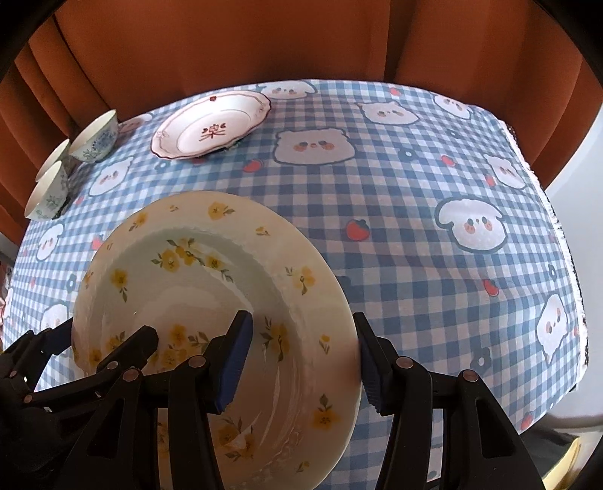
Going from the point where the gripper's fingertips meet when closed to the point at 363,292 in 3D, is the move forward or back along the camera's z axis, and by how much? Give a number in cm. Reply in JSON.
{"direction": "forward", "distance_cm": 5.7}

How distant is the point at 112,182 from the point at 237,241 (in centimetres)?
32.8

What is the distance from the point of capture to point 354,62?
0.999ft

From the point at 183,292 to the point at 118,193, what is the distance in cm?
25.3

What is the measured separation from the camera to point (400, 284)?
186 millimetres

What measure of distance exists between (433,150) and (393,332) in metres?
0.26

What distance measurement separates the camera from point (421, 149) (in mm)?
266

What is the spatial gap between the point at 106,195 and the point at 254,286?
1.074 feet

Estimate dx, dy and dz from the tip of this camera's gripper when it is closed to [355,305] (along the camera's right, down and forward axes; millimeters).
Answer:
(44, 1, 53)

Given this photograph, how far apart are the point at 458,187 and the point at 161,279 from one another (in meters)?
0.33

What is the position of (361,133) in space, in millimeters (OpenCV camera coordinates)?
(85, -172, 278)

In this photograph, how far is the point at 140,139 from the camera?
314 mm

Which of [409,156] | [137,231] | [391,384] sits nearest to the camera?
[391,384]

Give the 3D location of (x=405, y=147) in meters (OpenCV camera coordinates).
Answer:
(0.143, -0.151, 0.266)

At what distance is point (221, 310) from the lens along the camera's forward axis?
131mm

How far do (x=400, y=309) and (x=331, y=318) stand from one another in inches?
4.22

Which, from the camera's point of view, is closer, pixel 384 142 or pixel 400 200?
pixel 400 200

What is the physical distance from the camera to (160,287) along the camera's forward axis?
136 mm

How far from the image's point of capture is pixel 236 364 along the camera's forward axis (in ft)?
0.28

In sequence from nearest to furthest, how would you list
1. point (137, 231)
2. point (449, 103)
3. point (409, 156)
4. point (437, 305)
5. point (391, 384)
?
1. point (391, 384)
2. point (137, 231)
3. point (437, 305)
4. point (409, 156)
5. point (449, 103)

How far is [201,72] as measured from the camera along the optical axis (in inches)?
12.36

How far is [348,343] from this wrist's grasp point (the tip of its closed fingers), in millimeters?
41

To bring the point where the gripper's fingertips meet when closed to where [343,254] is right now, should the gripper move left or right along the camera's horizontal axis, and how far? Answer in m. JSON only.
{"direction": "right", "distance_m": 0.037}

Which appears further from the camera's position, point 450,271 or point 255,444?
point 450,271

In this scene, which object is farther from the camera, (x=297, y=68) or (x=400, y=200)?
(x=297, y=68)

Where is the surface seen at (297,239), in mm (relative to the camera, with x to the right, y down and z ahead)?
(-1, -9, 115)

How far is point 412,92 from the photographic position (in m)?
0.32
